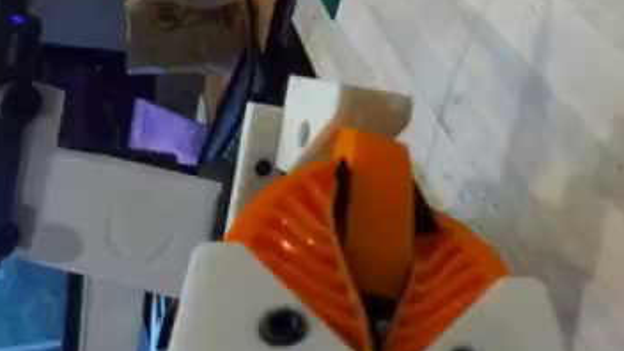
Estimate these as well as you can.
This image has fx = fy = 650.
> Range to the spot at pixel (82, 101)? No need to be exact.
Roughly 75 inches
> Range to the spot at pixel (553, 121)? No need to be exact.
Roughly 15 inches
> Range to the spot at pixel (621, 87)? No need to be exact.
Roughly 13 inches
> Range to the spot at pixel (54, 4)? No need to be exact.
Roughly 120 inches
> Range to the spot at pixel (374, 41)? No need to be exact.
Roughly 25 inches
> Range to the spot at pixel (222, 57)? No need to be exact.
Roughly 59 inches
